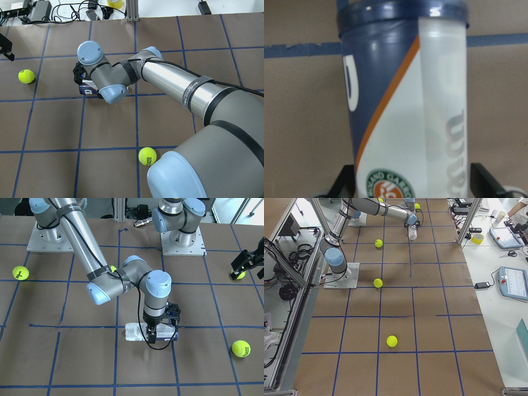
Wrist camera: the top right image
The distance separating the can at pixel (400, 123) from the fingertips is 3.3 in.
